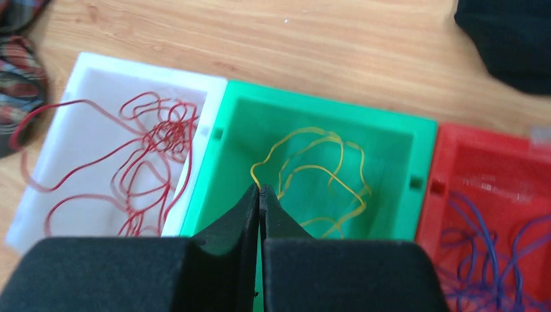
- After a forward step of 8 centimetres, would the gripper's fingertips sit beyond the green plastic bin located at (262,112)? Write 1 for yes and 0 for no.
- 1
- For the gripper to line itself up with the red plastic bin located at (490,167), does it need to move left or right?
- Right.
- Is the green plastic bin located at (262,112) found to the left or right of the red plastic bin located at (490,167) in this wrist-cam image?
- Left.
